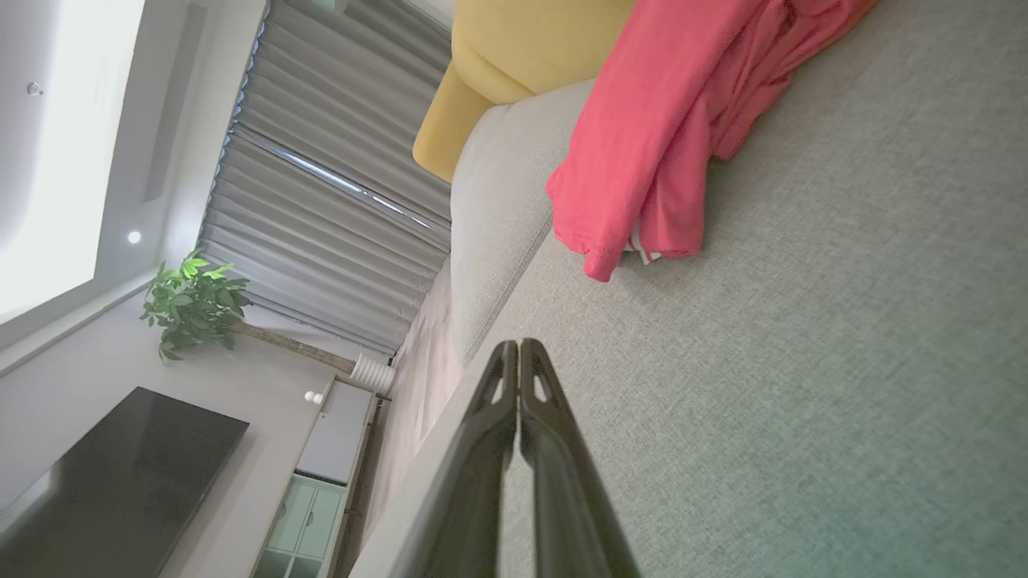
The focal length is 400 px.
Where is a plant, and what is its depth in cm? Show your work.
Position in the image: (194, 303)
Edge pixels: (175, 359), (208, 270)
Apparent span = sqrt((208 - 175)^2 + (359 - 270)^2) = 95 px
Actual span: about 71.4 cm
Distance = focal length * actual span / apparent span = 400 * 71.4 / 95 = 300.6 cm
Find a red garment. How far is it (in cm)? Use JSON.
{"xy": [704, 59], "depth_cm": 17.6}
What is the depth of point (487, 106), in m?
2.493
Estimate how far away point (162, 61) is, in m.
2.516
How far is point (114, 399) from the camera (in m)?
2.401
